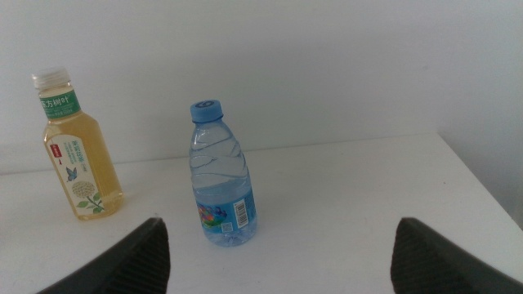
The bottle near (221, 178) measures 6.0 centimeters across.
